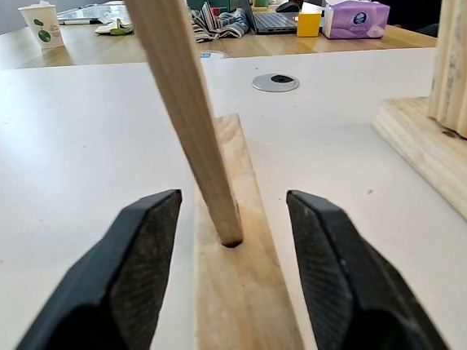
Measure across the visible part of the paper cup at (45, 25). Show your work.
True span ≈ 6.0 cm
Endpoints: (31, 30), (58, 22)
Span in the image = √((58 - 31)² + (30 - 22)²) = 28 px
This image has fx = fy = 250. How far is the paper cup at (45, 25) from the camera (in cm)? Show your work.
Depth = focal length · true span / span in the image = 250 · 6.0 / 28 = 53.6 cm
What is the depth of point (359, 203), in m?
0.147
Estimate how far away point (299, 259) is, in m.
0.093
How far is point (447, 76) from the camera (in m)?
0.150
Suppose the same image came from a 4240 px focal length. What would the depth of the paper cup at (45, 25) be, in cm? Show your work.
Depth = focal length · true span / span in the image = 4240 · 6.0 / 28 = 908.6 cm
